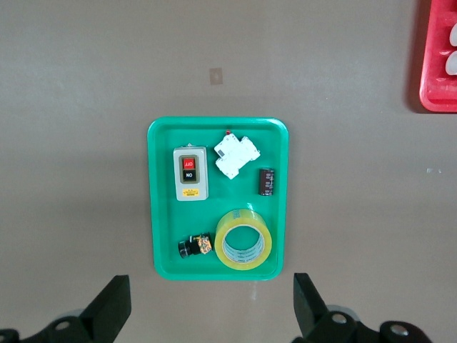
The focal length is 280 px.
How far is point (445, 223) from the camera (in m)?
0.575
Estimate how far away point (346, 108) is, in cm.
52.7
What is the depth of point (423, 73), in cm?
49.9
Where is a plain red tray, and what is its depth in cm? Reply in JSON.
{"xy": [438, 86], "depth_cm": 50.9}
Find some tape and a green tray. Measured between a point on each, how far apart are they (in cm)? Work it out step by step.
Tape: at (240, 260), depth ≈ 54.8 cm
Green tray: at (176, 219), depth ≈ 57.3 cm
Offset across the image ≈ 15.1 cm
Depth offset = 57.3 - 54.8 = 2.5 cm
Total distance = sqrt(offset across the image^2 + depth offset^2) = sqrt(15.1^2 + 2.5^2) = 15.3 cm
